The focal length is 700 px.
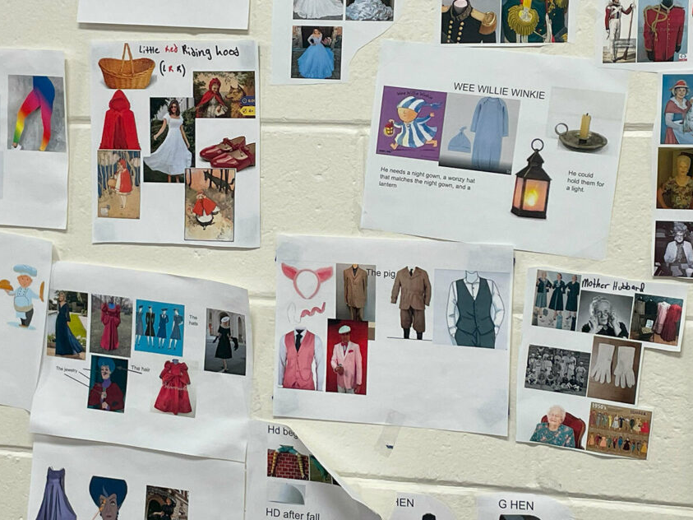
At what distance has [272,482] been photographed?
943mm

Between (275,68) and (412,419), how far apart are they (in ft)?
1.58

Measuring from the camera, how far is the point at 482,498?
915 mm

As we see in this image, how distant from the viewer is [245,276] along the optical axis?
3.00 ft

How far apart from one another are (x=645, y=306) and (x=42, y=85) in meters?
0.82

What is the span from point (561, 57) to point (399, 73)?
0.19m

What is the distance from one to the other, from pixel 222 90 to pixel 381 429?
485mm

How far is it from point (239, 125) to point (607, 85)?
455mm

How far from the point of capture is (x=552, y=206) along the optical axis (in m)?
0.86

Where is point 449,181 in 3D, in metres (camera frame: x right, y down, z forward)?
(0.13, -0.10, 0.87)

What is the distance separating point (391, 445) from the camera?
3.01 ft

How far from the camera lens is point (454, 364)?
0.90 m

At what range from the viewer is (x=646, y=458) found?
0.88 m

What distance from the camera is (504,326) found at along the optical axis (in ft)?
2.91

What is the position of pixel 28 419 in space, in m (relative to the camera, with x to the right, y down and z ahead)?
(-0.45, 0.22, 0.97)

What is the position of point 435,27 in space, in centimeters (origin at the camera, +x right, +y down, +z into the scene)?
(11, -28, 85)

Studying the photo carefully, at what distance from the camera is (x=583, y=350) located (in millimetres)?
879

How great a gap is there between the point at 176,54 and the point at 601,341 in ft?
2.13
